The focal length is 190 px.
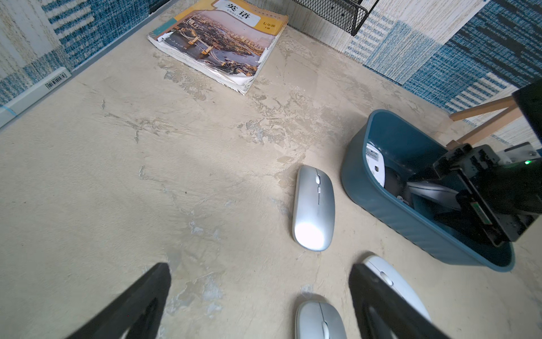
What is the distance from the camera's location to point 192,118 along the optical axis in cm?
27.0

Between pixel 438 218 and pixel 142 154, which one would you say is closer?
pixel 142 154

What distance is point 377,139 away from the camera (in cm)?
33.8

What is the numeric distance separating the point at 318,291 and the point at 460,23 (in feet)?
1.959

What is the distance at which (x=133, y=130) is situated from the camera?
0.238m

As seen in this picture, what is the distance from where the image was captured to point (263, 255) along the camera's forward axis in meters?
0.217

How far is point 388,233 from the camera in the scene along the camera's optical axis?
0.282 m

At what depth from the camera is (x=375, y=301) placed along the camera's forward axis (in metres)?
0.077

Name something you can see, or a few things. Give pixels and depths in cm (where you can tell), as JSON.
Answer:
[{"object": "silver mouse", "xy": [313, 208], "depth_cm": 23.5}, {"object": "bench", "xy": [147, 176], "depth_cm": 21.8}, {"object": "rounder white mouse", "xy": [393, 282]}]

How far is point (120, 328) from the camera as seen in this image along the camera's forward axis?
62 millimetres

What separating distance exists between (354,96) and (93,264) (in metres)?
0.485

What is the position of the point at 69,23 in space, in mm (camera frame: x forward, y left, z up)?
(276, 281, 193)

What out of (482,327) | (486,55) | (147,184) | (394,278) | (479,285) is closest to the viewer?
(147,184)

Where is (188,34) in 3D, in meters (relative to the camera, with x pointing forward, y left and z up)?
(0.324, 0.126, 0.207)

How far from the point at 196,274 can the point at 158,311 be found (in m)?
0.115

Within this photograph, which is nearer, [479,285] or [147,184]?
[147,184]

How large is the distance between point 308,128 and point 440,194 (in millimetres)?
210

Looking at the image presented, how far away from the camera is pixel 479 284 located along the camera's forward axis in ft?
0.951
